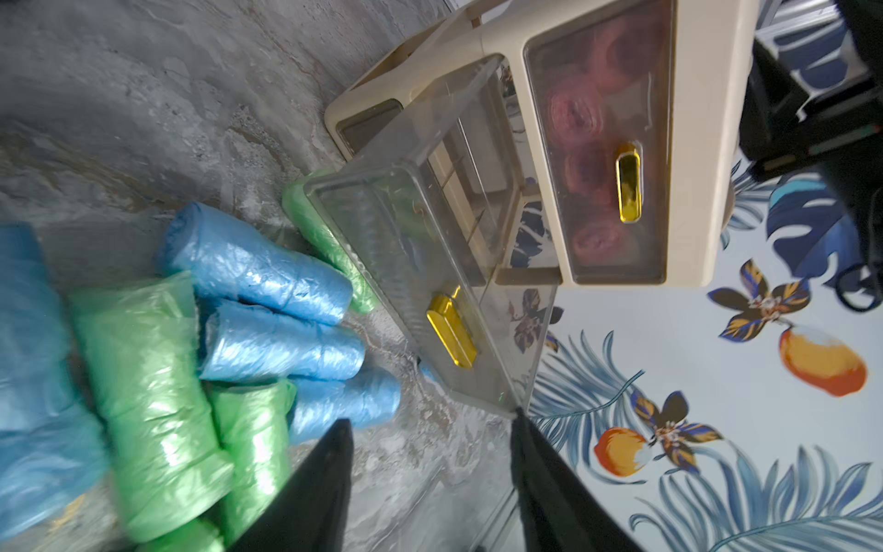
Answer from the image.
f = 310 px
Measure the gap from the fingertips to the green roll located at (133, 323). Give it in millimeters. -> 129 millimeters
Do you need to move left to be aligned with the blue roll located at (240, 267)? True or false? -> True
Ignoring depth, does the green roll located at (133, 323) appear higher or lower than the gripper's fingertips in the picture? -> Higher
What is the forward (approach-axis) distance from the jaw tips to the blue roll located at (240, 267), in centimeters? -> 7.9 centimeters
